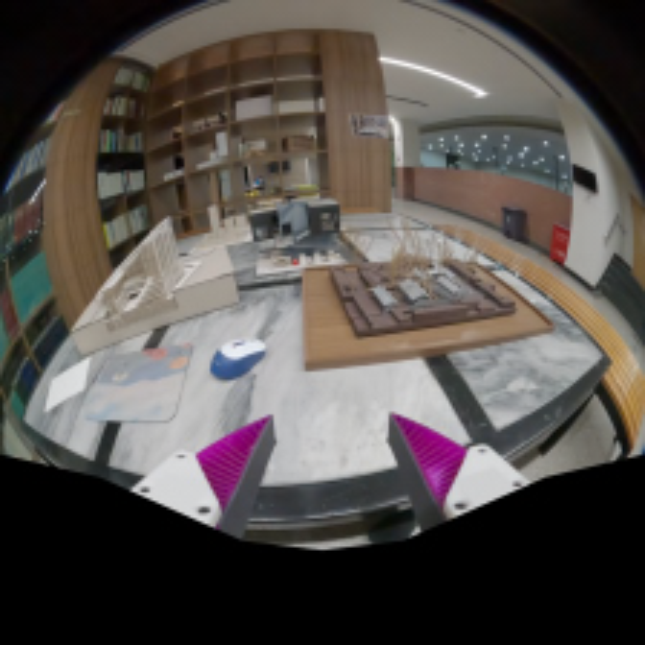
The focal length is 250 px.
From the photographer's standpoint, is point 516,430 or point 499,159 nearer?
point 516,430

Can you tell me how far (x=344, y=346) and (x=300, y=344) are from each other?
0.085 meters

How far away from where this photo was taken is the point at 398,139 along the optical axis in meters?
5.471

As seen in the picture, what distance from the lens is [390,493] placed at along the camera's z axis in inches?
8.88

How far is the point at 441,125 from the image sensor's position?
458.4 centimetres

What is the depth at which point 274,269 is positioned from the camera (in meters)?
0.797

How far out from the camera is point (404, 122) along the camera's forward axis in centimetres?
515.5

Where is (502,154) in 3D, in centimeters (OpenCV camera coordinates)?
(372.3, -348.2, 319.3)

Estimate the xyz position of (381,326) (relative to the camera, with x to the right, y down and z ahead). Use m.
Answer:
(0.108, 0.009, 0.455)

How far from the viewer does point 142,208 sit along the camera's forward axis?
6.974 feet

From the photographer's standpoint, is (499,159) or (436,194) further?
(436,194)

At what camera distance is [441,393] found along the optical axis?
34.5 cm

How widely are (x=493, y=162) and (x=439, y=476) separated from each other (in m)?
6.110

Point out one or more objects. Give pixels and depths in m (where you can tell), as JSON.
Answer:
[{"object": "building model", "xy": [404, 298], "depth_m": 0.534}, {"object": "white sheet", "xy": [64, 384]}, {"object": "pale marble-patterned table", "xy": [346, 404], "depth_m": 0.346}, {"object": "flat grey mat", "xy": [131, 370], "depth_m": 0.418}]

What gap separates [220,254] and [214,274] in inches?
7.88

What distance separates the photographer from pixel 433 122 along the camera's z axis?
4730mm

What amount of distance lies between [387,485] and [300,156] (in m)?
3.465

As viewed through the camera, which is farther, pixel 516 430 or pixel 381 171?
pixel 381 171
